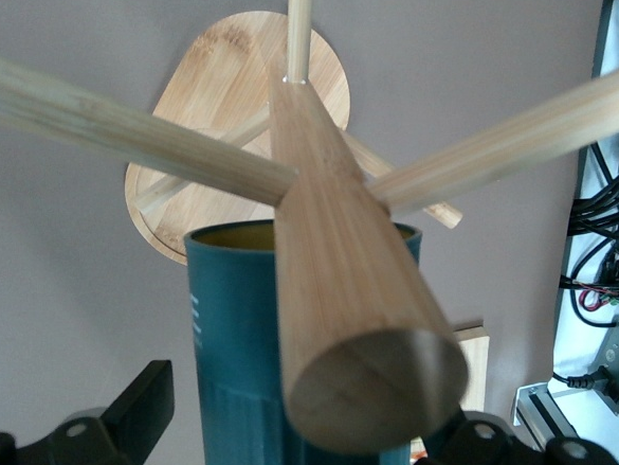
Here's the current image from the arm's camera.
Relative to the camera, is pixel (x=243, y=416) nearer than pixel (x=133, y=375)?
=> yep
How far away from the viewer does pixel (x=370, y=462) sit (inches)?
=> Pixel (x=370, y=462) sits about 3.6 inches away.
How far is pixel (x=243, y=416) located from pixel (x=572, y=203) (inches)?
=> Best guess: 16.0 inches.
